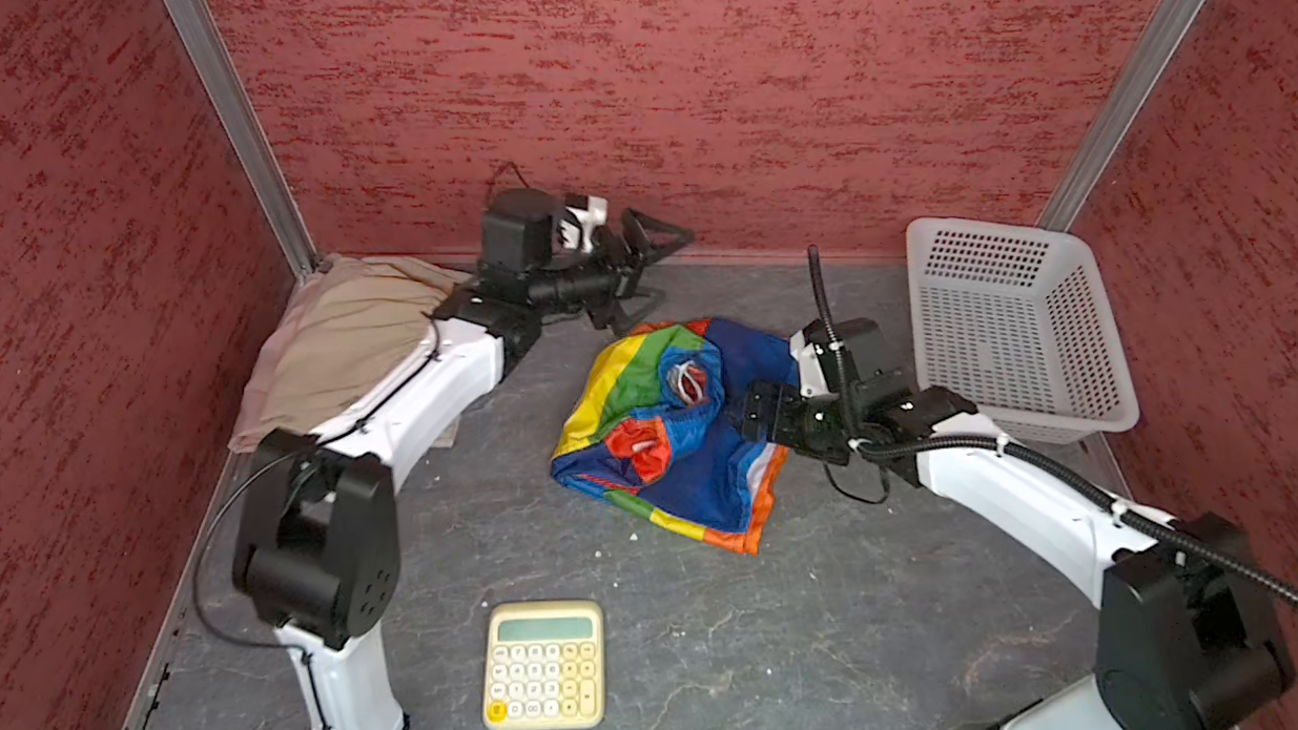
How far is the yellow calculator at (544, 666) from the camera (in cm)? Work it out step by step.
True size ≈ 12.9 cm
Endpoints: (485, 666), (604, 666)
Size in pixels = 604 - 485 = 119 px
Focal length ≈ 760 px
Depth = focal length * true size / size in pixels = 760 * 12.9 / 119 = 82.4 cm
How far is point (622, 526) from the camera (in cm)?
95.1
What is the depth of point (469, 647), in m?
0.85
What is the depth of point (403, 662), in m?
0.84
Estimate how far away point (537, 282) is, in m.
0.74
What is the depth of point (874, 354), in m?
0.69
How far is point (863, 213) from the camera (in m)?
1.22
